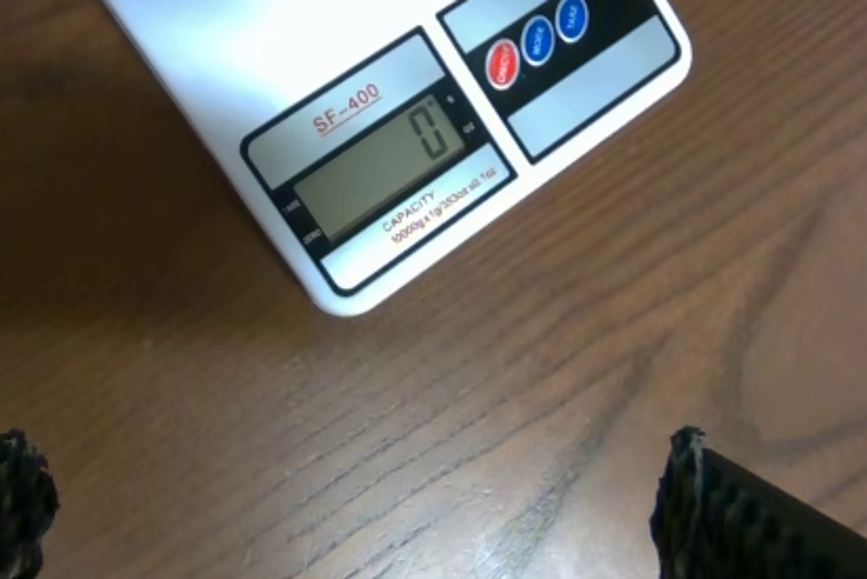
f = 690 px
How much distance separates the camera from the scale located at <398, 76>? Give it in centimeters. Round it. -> around 21 cm
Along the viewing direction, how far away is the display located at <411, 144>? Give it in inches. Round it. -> around 8 in
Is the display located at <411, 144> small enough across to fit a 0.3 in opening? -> no
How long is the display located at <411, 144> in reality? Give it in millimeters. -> around 50 mm
